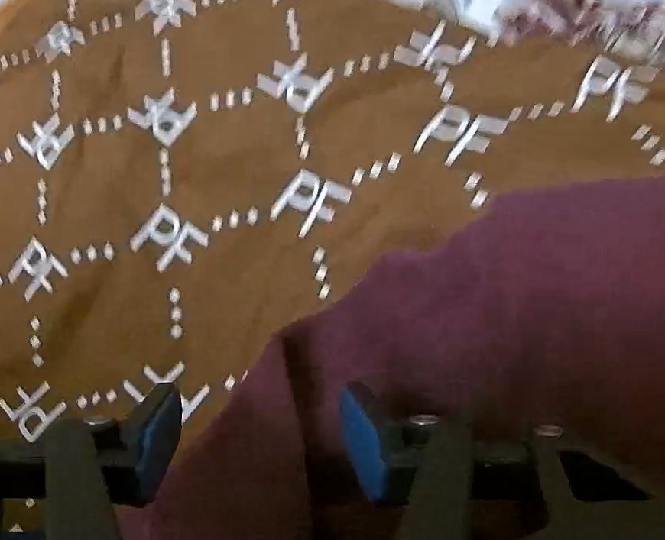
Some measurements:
1. what depth is the spot at pixel <313, 336> at
(in centimetres) Leave out the unit.
20
2. Which one is deeper in the image, the spot at pixel <569, 150> or the spot at pixel <222, 344>?
spot at pixel <222, 344>
3. Camera-wise, the spot at pixel <219, 234> or the spot at pixel <364, 334>, which is closer?
spot at pixel <364, 334>
